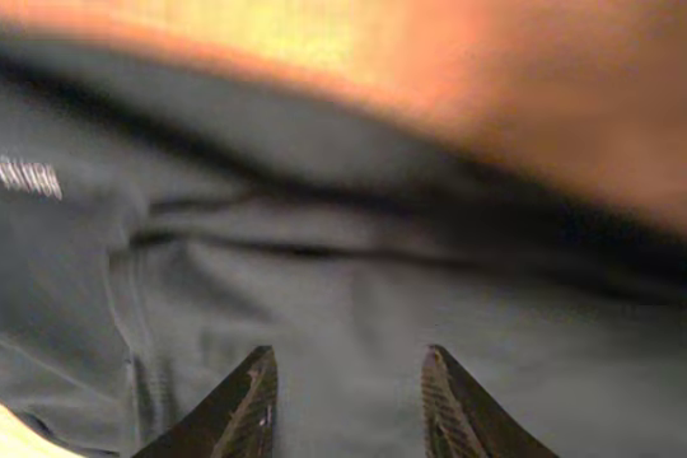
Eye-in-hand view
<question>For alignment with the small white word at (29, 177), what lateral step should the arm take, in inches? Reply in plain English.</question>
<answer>With respect to the gripper tips, the lateral displacement of the small white word at (29, 177) is 5.6 in to the left.</answer>
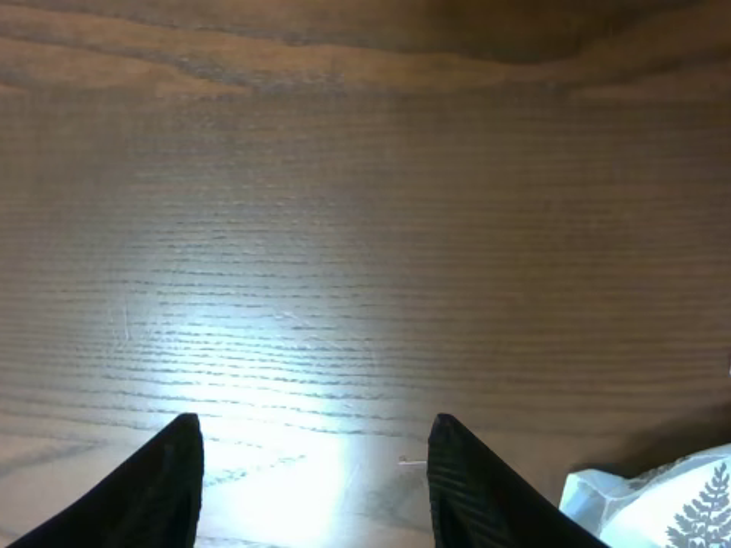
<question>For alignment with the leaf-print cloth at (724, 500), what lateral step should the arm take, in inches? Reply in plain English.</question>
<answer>With respect to the gripper tips, the lateral displacement of the leaf-print cloth at (724, 500) is 7.7 in to the right.</answer>
